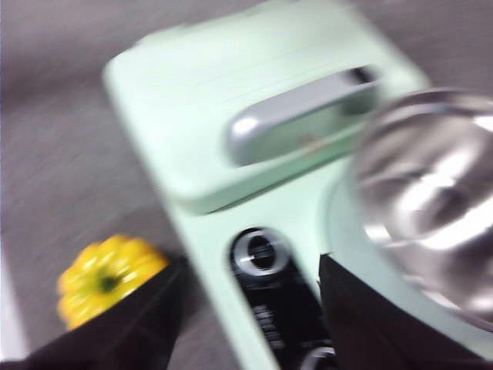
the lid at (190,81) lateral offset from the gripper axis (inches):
2 to the left
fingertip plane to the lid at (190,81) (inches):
8
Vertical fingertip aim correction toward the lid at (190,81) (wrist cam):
up
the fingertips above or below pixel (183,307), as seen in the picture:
above
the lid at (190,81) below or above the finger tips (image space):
above
